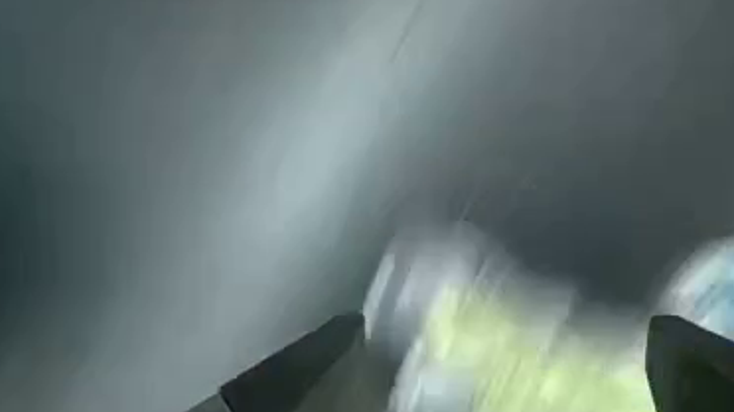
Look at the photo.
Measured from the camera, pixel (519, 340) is 16.1cm away.
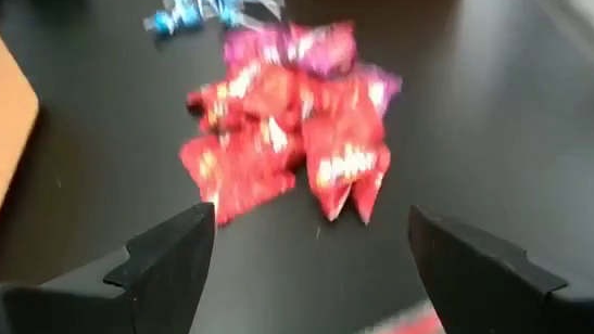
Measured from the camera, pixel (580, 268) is 24.5cm away.
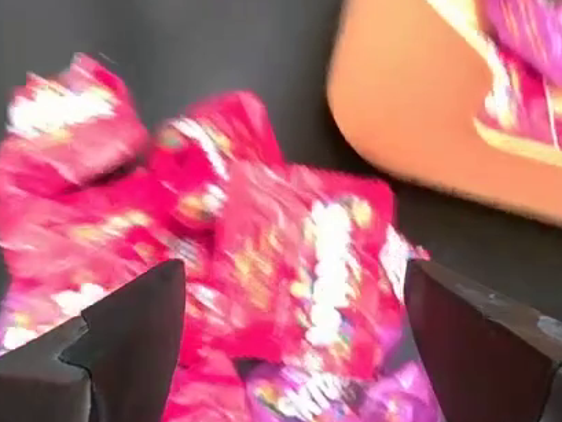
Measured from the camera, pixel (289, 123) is 22.9cm away.
